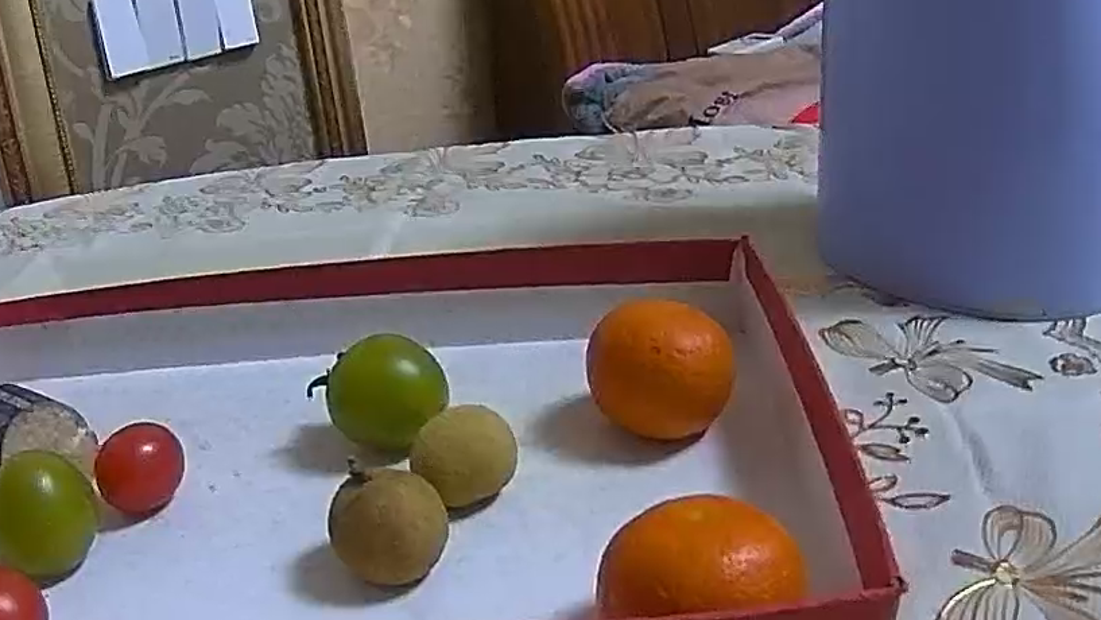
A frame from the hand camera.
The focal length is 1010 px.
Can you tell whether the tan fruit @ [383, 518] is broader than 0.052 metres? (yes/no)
No
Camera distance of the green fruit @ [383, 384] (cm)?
About 29 centimetres
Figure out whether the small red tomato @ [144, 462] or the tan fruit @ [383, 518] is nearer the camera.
The tan fruit
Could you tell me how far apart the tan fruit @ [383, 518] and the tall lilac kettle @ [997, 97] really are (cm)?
About 27 centimetres
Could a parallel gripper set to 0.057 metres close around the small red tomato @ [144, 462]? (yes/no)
Yes
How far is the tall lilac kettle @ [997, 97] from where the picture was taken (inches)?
About 12 inches
